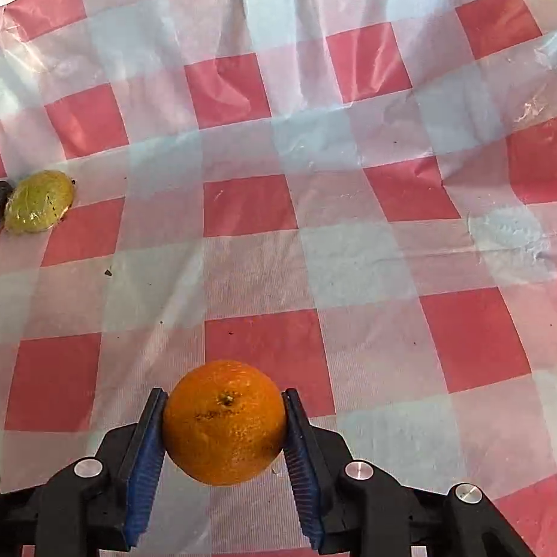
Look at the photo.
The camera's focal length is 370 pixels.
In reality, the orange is 3.5cm wide.
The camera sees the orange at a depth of 9.4cm.
